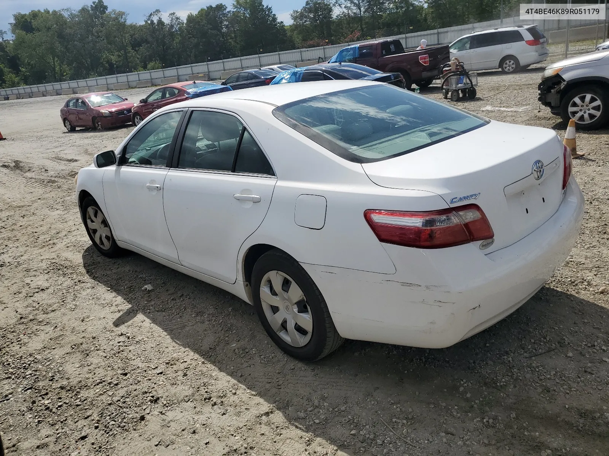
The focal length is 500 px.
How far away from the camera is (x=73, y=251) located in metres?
5.93

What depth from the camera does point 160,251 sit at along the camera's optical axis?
167 inches

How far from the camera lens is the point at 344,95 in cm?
355

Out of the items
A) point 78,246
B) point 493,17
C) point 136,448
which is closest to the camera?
point 136,448

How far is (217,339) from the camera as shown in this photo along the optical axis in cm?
369

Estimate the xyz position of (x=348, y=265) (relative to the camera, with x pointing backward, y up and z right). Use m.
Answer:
(-2.62, -0.20, 0.23)

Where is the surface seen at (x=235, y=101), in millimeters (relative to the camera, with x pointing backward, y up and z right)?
(-3598, 914, -500)

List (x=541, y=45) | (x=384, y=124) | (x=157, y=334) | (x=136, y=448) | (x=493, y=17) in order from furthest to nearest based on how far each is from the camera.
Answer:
(x=493, y=17)
(x=541, y=45)
(x=157, y=334)
(x=384, y=124)
(x=136, y=448)

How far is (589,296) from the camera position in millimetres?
3549

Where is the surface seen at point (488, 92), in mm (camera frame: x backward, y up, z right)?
(-14539, 3935, 5352)

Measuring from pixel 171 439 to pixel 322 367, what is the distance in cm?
99

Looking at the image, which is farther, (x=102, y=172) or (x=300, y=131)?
(x=102, y=172)

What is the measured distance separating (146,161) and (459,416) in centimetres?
317

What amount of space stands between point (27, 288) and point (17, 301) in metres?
0.29

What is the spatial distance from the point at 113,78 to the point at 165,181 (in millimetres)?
59808

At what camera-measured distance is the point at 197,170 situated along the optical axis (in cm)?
372

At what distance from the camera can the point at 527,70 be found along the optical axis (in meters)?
19.3

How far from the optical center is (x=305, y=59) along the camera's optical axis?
43.1 metres

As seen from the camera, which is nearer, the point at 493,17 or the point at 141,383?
the point at 141,383

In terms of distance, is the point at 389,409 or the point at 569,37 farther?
the point at 569,37

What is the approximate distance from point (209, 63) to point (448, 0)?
91.9 feet

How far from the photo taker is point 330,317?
2869mm

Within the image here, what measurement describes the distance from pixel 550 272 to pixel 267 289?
1.70 metres
